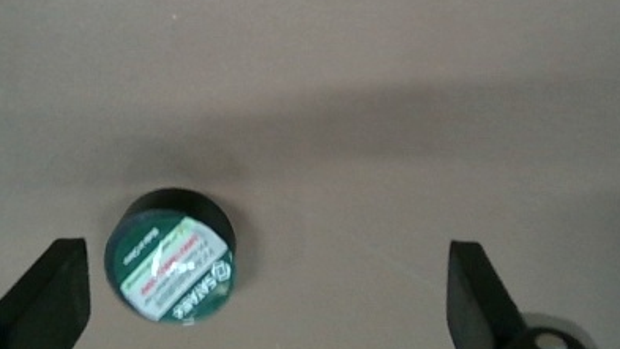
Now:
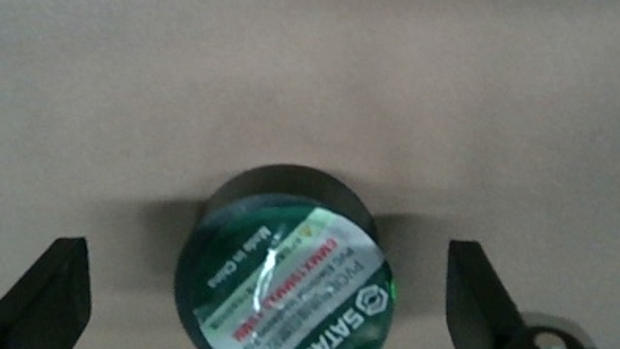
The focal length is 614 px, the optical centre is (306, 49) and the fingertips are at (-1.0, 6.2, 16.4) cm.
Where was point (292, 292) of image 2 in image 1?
[174, 266]
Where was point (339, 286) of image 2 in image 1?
[201, 263]
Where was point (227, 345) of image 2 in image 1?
[137, 297]
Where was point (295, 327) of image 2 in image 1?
[177, 287]
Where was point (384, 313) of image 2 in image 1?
[228, 280]
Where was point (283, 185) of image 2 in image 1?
[168, 204]
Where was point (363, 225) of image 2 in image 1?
[217, 226]
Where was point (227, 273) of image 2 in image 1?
[134, 256]
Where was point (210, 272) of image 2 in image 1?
[125, 254]
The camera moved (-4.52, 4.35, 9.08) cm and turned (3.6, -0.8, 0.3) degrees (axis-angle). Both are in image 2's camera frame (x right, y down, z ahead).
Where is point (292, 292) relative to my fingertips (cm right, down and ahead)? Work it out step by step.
Match in image 1: (174, 266)
Lens distortion: small
With the camera's turn undone = (174, 266) rotated by (-3.6, 0.8, -0.3) degrees = (181, 310)
Shift in x = 181 − 292 = -111 px
Pixels from centre = 181 − 306 = -125 px
Depth = (focal length × move right − pixels from centre × move ahead) ÷ shift = (614 × (-4.52) − (-125) × 9.08) ÷ (-111) = (-2775.28 − (-1135)) ÷ (-111) = -1640.28 ÷ (-111) = 14.8 cm
Right of the camera = (x − centre x) × depth ÷ focal length = (292 − 306) × 14.8 ÷ 614 = -0.3 cm
Down from the camera = (y − centre y) × depth ÷ focal length = (292 − 49) × 14.8 ÷ 614 = 5.9 cm
From the fingertips = (right, down, depth) − fingertips = (-0.3, 5.9, 14.8) − (-1.0, 6.2, 16.4) = (0.7, -0.3, -1.6) cm
Between the fingers? yes
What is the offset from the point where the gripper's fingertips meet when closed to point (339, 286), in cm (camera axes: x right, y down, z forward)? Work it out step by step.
Match in image 1: (201, 263)
Lens distortion: small
With the camera's turn undone = (201, 263) rotated by (-3.6, 0.8, -0.3) degrees = (209, 307)
Shift in x = 209 − 339 = -130 px
Pixels from centre = 209 − 306 = -97 px
Depth = (focal length × move right − pixels from centre × move ahead) ÷ shift = (614 × (-4.52) − (-97) × 9.08) ÷ (-130) = (-2775.28 − (-880.76)) ÷ (-130) = -1894.52 ÷ (-130) = 14.6 cm
Right of the camera = (x − centre x) × depth ÷ focal length = (339 − 306) × 14.6 ÷ 614 = 0.8 cm
Down from the camera = (y − centre y) × depth ÷ focal length = (286 − 49) × 14.6 ÷ 614 = 5.6 cm
From the fingertips = (right, down, depth) − fingertips = (0.8, 5.6, 14.6) − (-1.0, 6.2, 16.4) = (1.8, -0.6, -1.8) cm
Between the fingers? yes
